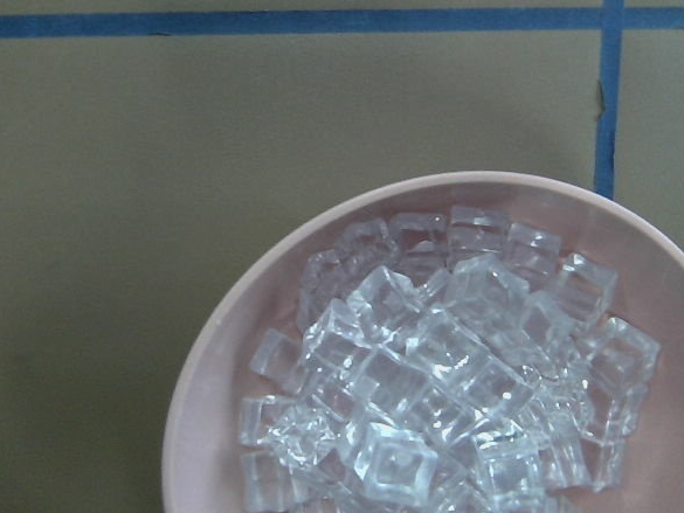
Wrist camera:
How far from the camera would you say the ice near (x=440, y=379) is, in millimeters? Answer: 213 millimeters
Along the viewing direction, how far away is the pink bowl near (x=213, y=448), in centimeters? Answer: 21.1 centimeters
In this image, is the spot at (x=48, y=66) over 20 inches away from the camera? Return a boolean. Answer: false
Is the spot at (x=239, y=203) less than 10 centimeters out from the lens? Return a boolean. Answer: false
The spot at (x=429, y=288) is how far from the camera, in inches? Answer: 8.6 inches
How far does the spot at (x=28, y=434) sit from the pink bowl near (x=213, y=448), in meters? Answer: 0.123 meters
